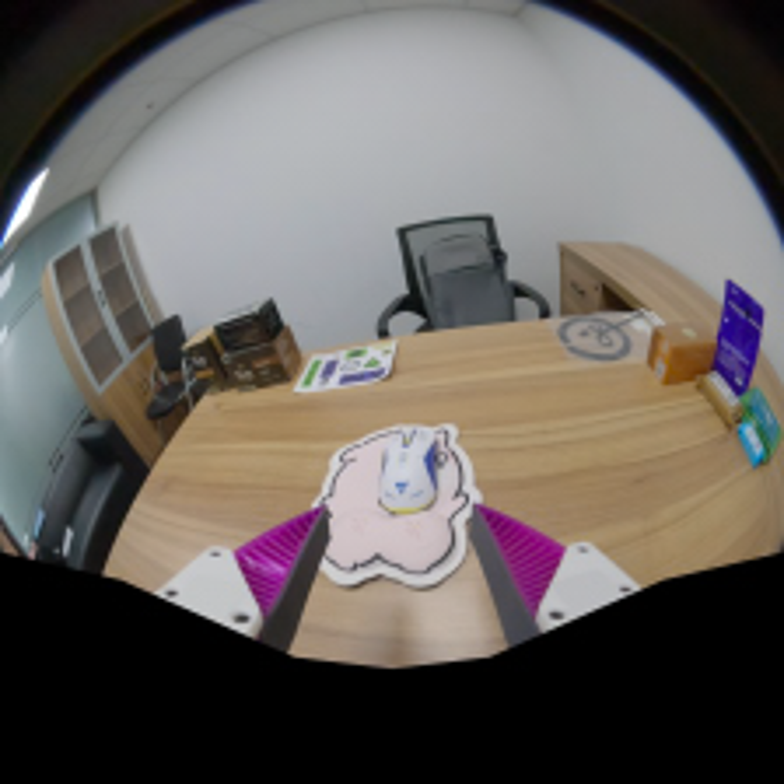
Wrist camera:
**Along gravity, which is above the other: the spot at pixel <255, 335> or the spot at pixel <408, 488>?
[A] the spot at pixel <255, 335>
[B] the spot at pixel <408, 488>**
A

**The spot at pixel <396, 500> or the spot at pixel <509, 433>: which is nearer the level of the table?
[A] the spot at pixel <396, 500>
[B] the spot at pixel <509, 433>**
B

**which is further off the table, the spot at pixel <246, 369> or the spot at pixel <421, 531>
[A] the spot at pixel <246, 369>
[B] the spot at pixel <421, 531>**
A

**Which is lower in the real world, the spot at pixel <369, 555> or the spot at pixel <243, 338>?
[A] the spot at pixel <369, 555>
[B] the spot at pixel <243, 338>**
A

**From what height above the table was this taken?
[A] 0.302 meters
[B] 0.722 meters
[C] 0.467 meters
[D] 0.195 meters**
A

